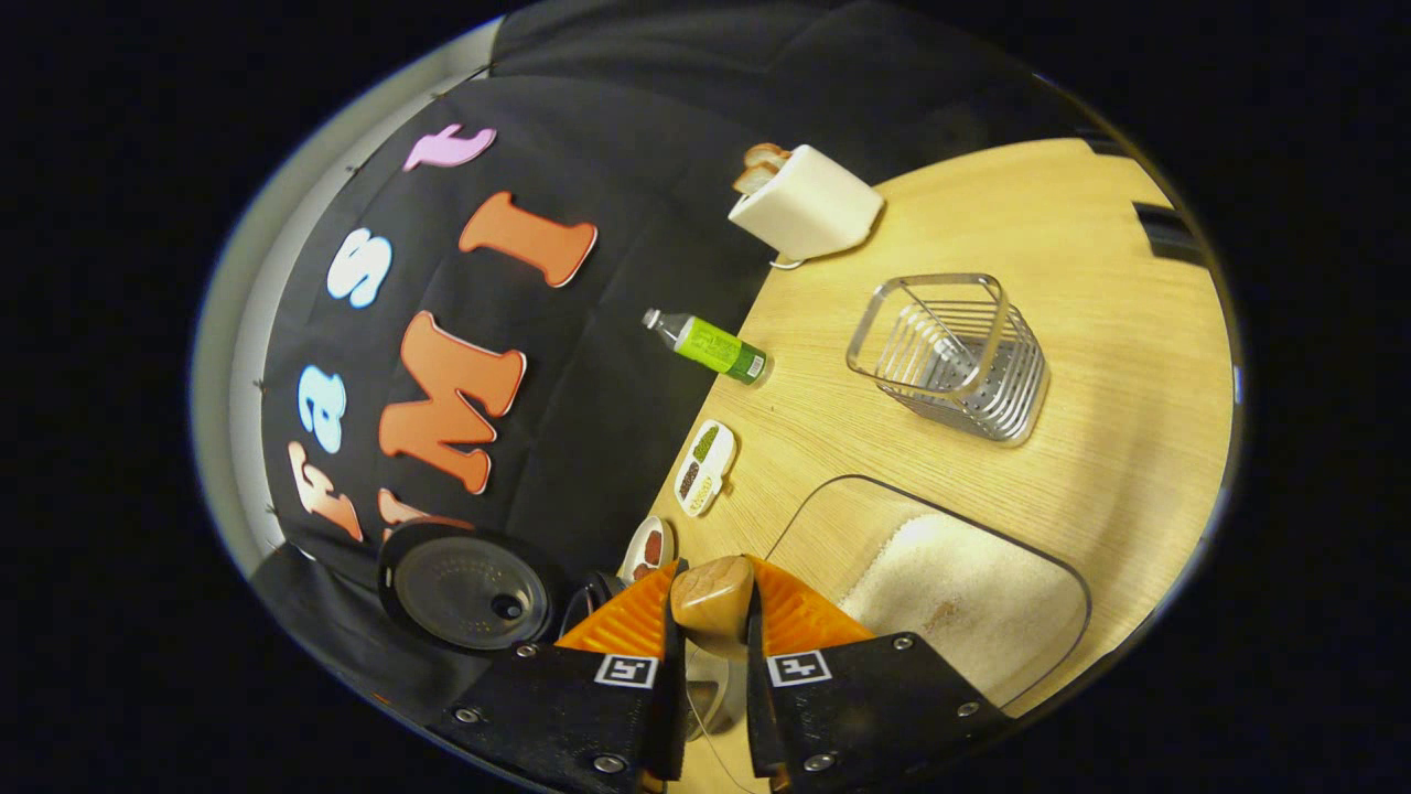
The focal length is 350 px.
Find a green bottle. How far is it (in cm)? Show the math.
Location: (712, 346)
Endpoints: (644, 314), (764, 374)
Size in the image = sqrt((764 - 644)^2 + (374 - 314)^2) = 134 px
Real size: about 20.0 cm
Distance from the camera = focal length * real size / size in the image = 350 * 20.0 / 134 = 52.2 cm
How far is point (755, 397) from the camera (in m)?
0.554
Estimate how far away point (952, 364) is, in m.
0.222
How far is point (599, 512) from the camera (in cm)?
77.8
